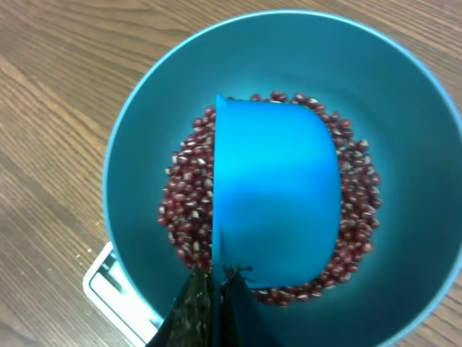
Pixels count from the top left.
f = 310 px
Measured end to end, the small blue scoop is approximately 71 millimeters.
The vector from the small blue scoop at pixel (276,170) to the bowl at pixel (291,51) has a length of 101 millimeters.
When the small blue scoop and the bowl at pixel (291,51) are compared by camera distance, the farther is the bowl.
